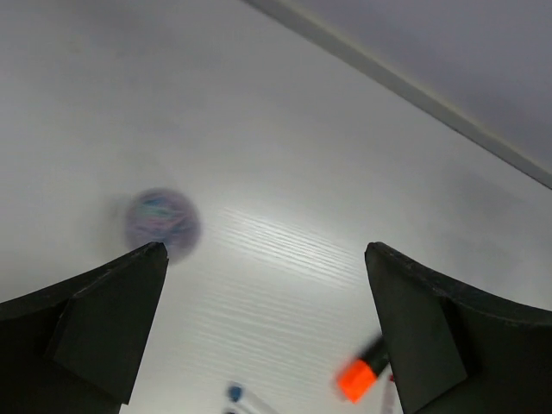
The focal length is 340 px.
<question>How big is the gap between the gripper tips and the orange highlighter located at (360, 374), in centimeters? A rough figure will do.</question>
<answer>24</answer>
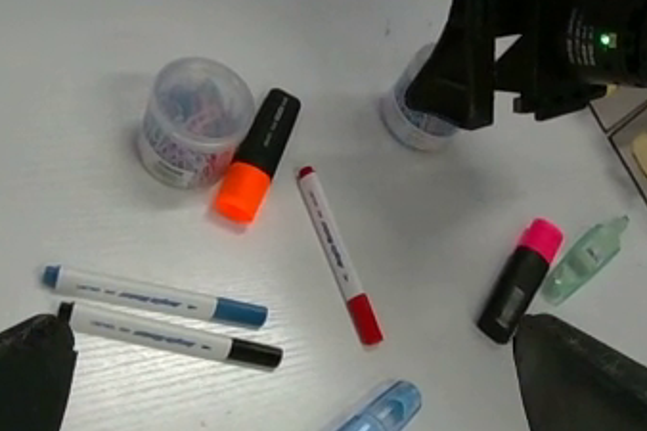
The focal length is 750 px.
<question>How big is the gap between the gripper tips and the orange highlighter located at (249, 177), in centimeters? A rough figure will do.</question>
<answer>31</answer>
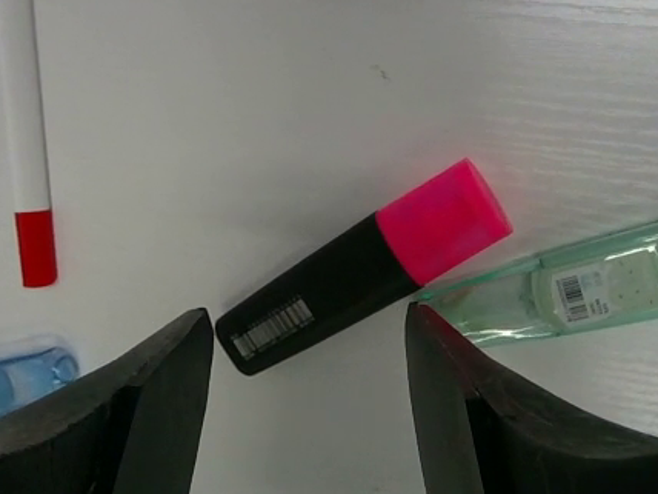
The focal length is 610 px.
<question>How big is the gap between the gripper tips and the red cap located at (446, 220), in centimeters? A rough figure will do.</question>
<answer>5</answer>
